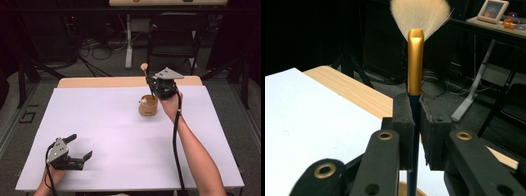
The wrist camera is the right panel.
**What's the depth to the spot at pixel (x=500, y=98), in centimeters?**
92.5 cm from the camera.

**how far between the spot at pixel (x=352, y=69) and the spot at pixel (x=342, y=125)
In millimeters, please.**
It's about 1278 mm.

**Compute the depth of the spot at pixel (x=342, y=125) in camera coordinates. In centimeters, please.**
Its depth is about 36.4 cm.

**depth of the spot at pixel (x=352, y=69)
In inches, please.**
About 62.0 in.

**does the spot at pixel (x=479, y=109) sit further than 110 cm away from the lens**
yes

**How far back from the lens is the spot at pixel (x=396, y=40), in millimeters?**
Approximately 1513 mm.

